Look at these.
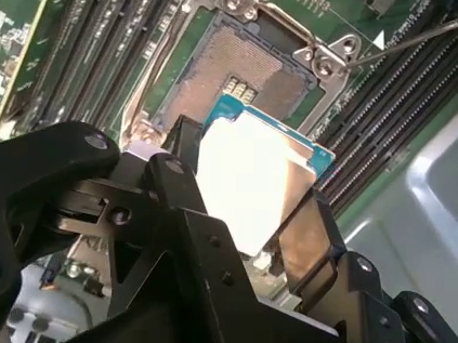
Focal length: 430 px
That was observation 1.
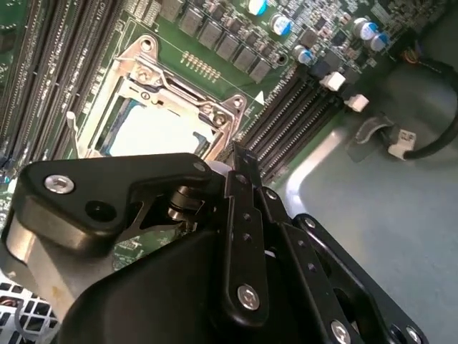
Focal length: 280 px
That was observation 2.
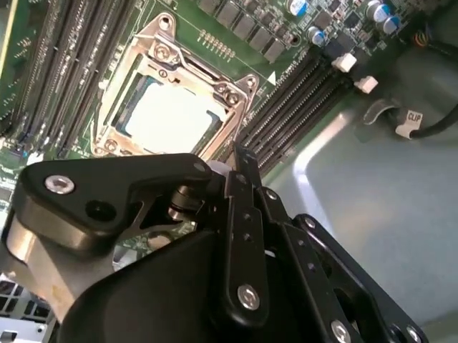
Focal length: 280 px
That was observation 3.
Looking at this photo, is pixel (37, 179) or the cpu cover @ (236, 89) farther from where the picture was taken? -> cpu cover @ (236, 89)
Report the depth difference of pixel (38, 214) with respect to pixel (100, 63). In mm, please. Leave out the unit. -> -89
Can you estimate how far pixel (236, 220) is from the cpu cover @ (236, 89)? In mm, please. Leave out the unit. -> 98
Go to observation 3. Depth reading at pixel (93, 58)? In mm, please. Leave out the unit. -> 148
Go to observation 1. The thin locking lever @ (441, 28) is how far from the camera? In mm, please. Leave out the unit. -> 160
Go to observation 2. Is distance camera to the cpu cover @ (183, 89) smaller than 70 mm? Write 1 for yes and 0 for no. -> 0
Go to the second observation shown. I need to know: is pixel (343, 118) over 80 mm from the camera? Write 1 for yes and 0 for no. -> 1
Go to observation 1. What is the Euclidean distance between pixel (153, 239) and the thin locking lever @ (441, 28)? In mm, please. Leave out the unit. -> 135
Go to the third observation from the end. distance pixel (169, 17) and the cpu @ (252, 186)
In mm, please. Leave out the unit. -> 79
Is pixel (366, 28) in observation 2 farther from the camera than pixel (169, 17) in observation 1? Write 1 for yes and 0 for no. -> 0
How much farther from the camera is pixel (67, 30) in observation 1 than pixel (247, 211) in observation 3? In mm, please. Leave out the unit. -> 78
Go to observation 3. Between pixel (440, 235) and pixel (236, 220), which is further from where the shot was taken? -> pixel (440, 235)
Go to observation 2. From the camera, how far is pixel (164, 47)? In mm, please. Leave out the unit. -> 140
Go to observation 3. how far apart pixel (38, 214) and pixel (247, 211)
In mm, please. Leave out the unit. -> 59
